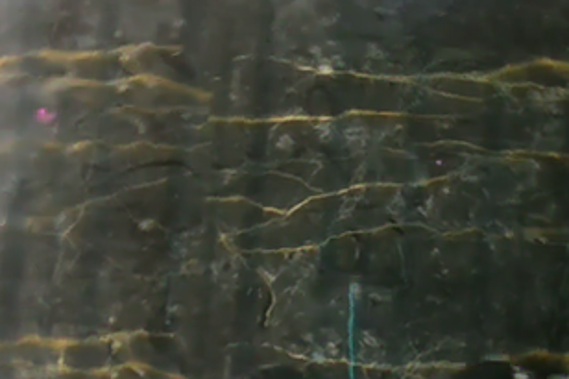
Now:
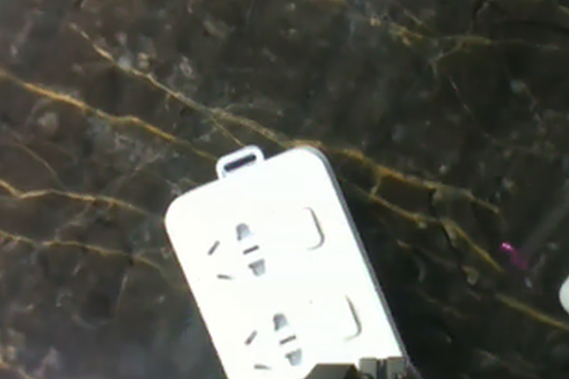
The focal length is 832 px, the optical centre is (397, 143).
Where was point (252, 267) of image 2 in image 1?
out of view
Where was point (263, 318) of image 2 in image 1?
out of view
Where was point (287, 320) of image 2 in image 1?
out of view
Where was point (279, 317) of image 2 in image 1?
out of view
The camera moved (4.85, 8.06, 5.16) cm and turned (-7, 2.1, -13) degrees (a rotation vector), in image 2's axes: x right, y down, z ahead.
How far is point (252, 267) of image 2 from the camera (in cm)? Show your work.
In image 1: out of view, so can't triangulate
Depth ≈ 35.6 cm
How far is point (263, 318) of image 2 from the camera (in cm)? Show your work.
In image 1: out of view, so can't triangulate
Depth ≈ 35.7 cm
